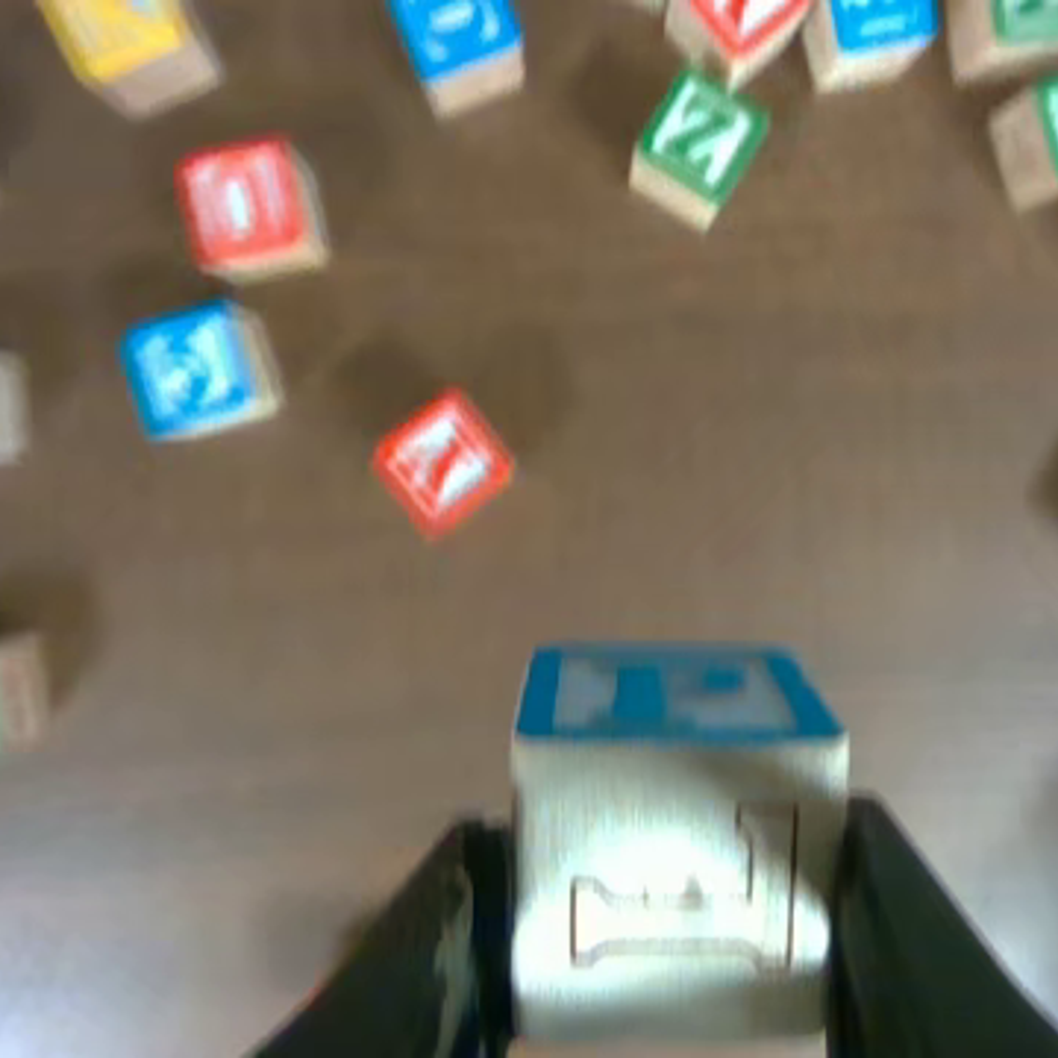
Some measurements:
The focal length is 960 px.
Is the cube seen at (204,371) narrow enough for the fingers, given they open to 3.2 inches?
Yes.

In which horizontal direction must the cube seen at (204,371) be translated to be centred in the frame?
Right.

